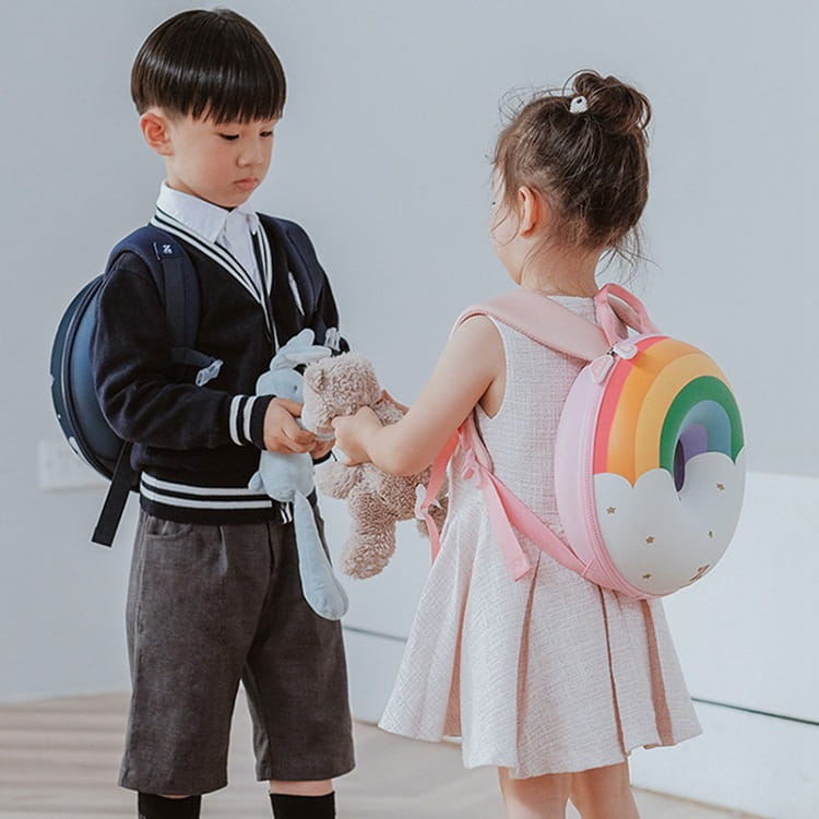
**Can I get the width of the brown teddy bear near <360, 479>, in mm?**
115

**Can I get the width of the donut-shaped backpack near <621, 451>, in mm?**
306

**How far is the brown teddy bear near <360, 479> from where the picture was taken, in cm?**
225.1

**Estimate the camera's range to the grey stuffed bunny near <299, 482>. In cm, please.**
233.0

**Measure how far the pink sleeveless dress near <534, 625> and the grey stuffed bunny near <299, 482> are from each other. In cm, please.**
35.5

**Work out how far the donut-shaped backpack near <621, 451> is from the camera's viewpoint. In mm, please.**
2033

